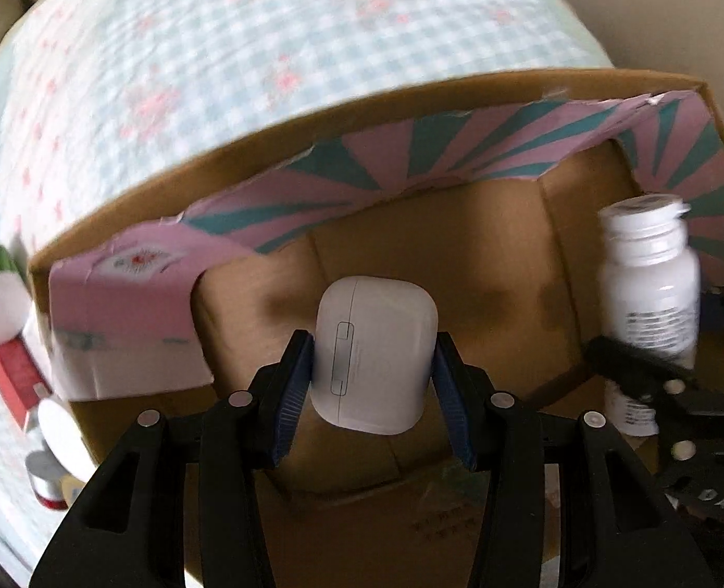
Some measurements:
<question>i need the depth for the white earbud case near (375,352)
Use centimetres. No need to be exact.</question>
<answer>approx. 11 cm</answer>
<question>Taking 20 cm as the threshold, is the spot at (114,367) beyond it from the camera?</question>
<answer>no</answer>
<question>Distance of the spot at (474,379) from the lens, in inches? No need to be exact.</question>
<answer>approx. 4 in</answer>
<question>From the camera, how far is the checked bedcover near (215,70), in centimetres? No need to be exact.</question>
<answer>approx. 15 cm</answer>
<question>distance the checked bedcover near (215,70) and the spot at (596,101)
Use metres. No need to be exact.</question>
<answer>approx. 0.20 m</answer>
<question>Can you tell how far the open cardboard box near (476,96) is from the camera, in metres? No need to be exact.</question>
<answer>approx. 0.07 m</answer>
